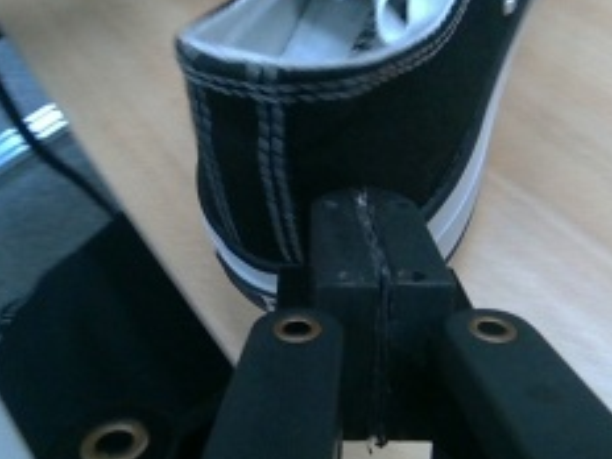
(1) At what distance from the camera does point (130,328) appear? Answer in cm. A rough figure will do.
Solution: The estimated depth of point (130,328) from the camera is 23 centimeters.
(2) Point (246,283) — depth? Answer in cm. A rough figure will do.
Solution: The distance between the lens and point (246,283) is 14 centimeters.
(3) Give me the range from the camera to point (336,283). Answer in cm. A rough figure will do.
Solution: From where the picture was taken, point (336,283) is about 8 centimeters away.
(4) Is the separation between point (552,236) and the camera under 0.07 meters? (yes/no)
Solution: No
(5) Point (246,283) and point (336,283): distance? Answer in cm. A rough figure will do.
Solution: The distance from point (246,283) to point (336,283) is 6 centimeters.
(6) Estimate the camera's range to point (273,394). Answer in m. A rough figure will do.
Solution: Point (273,394) lies at roughly 0.06 meters from the camera.
